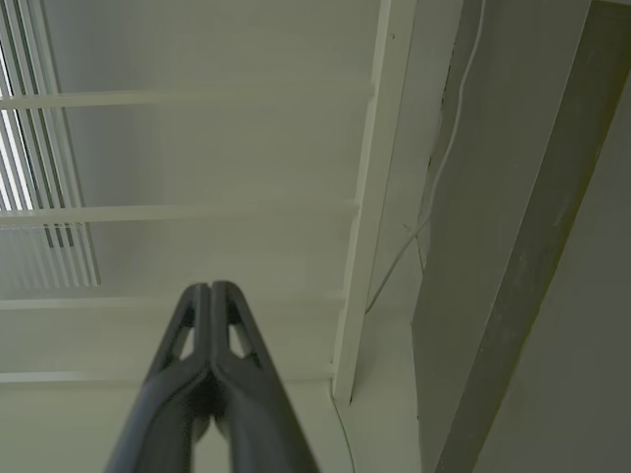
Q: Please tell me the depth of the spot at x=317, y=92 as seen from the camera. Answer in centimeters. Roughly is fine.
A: 73
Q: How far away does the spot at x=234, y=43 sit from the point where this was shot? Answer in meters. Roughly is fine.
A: 0.86
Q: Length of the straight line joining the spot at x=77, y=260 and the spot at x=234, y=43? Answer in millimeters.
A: 551
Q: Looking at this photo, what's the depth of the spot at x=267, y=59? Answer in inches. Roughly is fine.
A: 35
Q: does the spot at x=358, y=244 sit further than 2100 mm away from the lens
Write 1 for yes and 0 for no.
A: 0
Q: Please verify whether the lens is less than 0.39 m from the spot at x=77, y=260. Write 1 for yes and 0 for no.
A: 0
